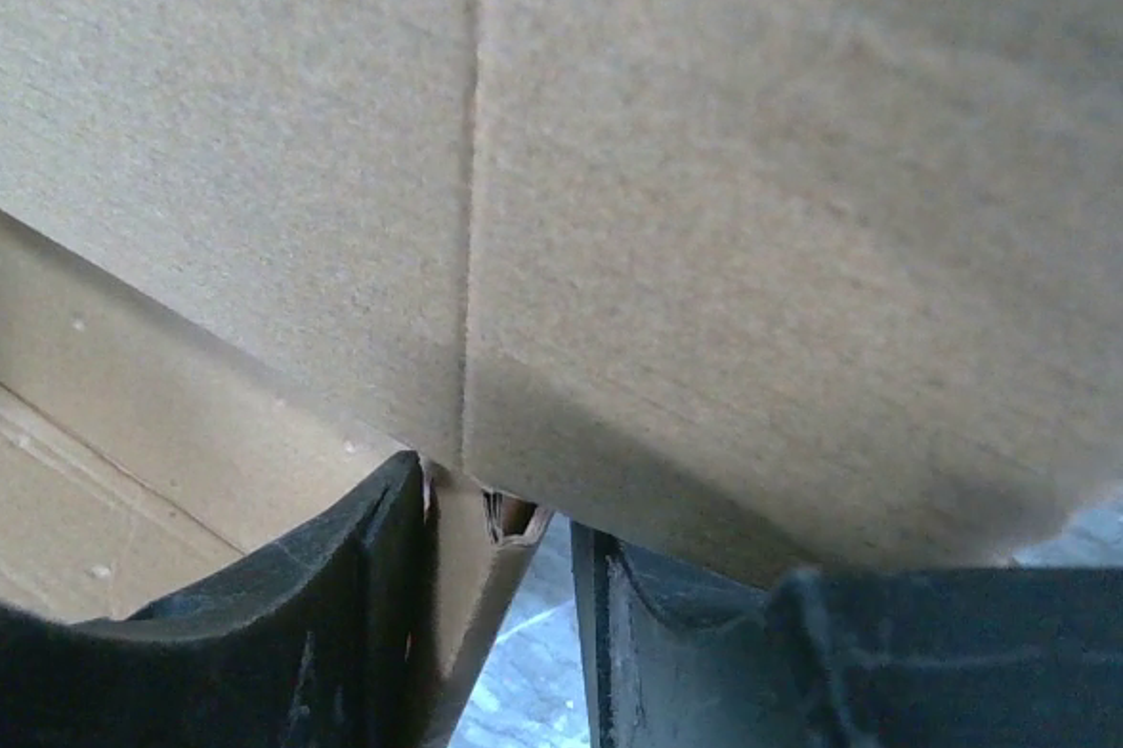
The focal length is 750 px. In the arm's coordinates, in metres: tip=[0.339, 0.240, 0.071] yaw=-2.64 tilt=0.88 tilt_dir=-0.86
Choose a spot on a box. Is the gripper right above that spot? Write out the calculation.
Box: at (98, 455)
Where the gripper would land: (510, 466)
Error right in the picture ≈ -0.125 m
Error up in the picture ≈ -0.006 m
Picture right, in the arm's axes = (cos(yaw), sin(yaw)) = (cos(-2.64), sin(-2.64)) = (-0.877, -0.481)
Picture up, in the arm's axes = (-sin(yaw), cos(yaw)) = (0.481, -0.877)
Move = error right × picture right + error up × picture up = -0.125 × (-0.877, -0.481) + (-0.006) × (0.481, -0.877) = (0.107, 0.065) m
Target = tip + move = (0.339, 0.240) + (0.107, 0.065) = (0.446, 0.305) m
Distance to move = √(0.107² + 0.065²) = 0.125 m
Lined up (within 0.02 m)? 0.125 ≥ 0.02, so no
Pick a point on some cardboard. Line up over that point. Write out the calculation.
Cardboard: at (678, 229)
Where the gripper would land: (510, 466)
Error right in the picture ≈ 0.036 m
Error up in the picture ≈ 0.032 m
Picture right, in the arm's axes = (cos(yaw), sin(yaw)) = (cos(-2.64), sin(-2.64)) = (-0.877, -0.481)
Picture up, in the arm's axes = (-sin(yaw), cos(yaw)) = (0.481, -0.877)
Move = error right × picture right + error up × picture up = 0.036 × (-0.877, -0.481) + 0.032 × (0.481, -0.877) = (-0.016, -0.045) m
Target = tip + move = (0.339, 0.240) + (-0.016, -0.045) = (0.323, 0.195) m
Distance to move = √((-0.016)² + (-0.045)²) = 0.048 m
Lined up already (within 0.02 m)? 0.048 ≥ 0.02, so no
